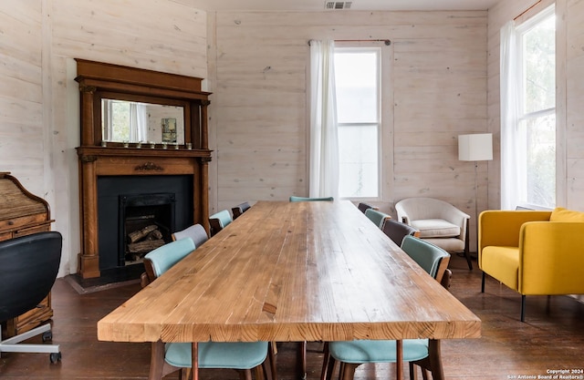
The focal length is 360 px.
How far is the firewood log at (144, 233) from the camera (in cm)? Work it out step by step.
Endpoints: (128, 239), (157, 226)
Actual span ≈ 40.0 cm
Span in the image = √((157 - 128)² + (239 - 226)²) = 32 px
Depth = focal length × actual span / span in the image = 360 × 40.0 / 32 = 450.0 cm
